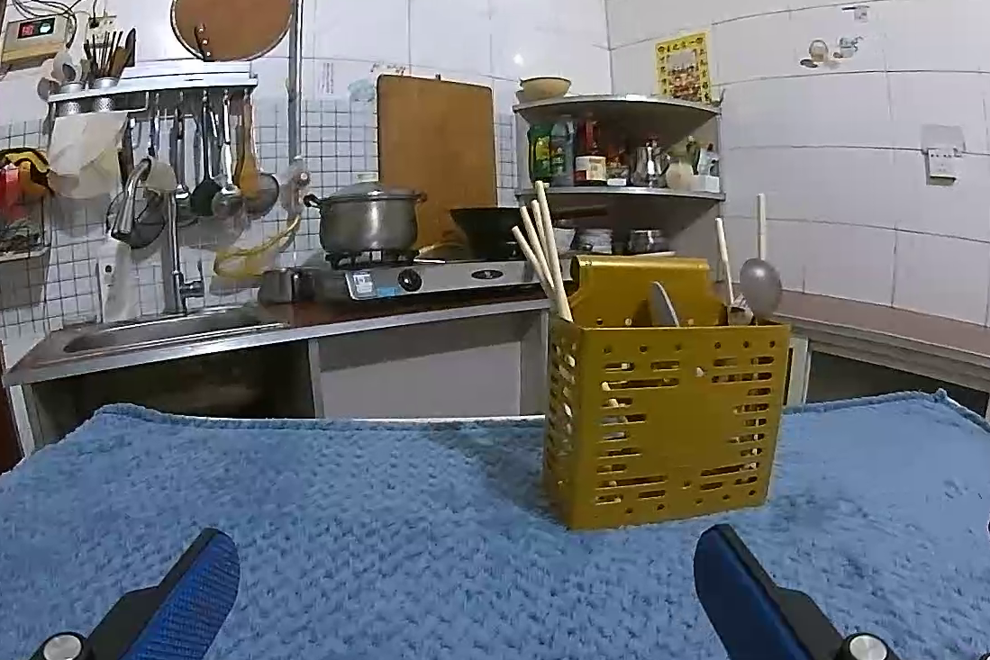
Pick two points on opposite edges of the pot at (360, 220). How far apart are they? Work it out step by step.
Actual size ≈ 23.3 cm
Edges: (320, 221), (416, 216)
Size in the image = √((416 - 320)² + (221 - 216)²) = 96 px
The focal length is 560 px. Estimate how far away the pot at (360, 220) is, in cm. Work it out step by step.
Depth = focal length · actual size / size in the image = 560 · 23.3 / 96 = 135.9 cm
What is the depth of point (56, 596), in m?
0.237
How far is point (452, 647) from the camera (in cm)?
23.7
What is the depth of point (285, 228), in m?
1.508
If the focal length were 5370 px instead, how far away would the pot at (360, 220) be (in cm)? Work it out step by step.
Depth = focal length · actual size / size in the image = 5370 · 23.3 / 96 = 1303.3 cm
